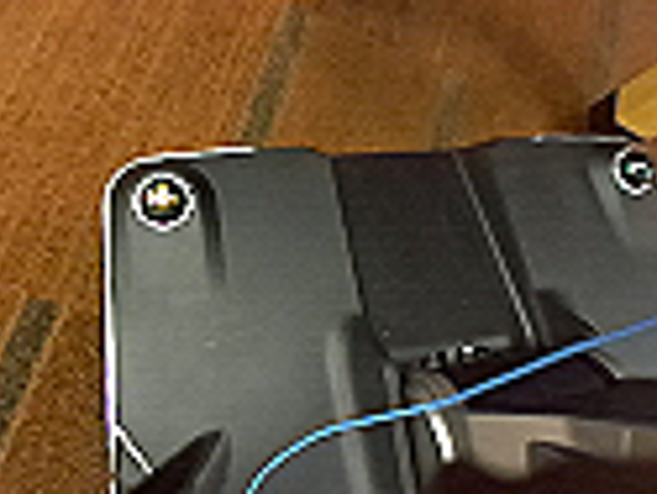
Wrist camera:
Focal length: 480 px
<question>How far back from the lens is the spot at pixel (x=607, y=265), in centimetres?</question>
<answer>about 53.5 cm</answer>
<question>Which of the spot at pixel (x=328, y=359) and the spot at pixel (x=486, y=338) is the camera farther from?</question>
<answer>the spot at pixel (x=486, y=338)</answer>
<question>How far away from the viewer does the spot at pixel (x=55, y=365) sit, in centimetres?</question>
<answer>about 62.2 cm</answer>
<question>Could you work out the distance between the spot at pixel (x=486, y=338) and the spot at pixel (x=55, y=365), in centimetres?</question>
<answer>about 54.7 cm</answer>
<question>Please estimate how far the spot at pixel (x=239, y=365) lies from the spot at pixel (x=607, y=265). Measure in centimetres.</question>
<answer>about 40.7 cm</answer>
